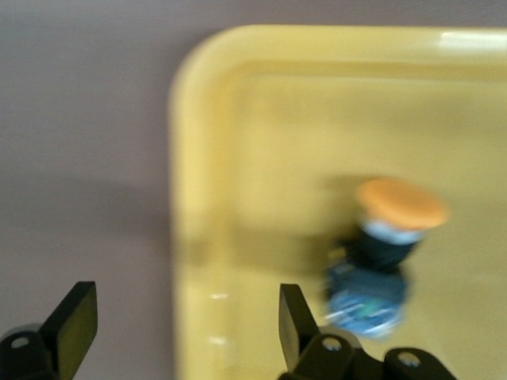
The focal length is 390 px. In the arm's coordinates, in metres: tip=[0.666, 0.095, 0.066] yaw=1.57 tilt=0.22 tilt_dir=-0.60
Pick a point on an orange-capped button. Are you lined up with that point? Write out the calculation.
Orange-capped button: pixel (379, 256)
Spot straight below the gripper: (203, 253)
Gap right in the picture: about 0.087 m
Gap up in the picture: about 0.002 m
Picture right, in the arm's axes = (cos(yaw), sin(yaw)) = (cos(1.57), sin(1.57)) = (0.001, 1.000)
Picture up, in the arm's axes = (-sin(yaw), cos(yaw)) = (-1.000, 0.001)
Move = gap right * picture right + gap up * picture up = 0.087 * (0.001, 1.000) + 0.002 * (-1.000, 0.001) = (-0.002, 0.087) m
Target = tip + move = (0.666, 0.095) + (-0.002, 0.087) = (0.664, 0.182) m
Distance to move = sqrt((-0.002)^2 + 0.087^2) = 0.087 m
Lined up (within 0.02 m)? 0.087 >= 0.02, so no
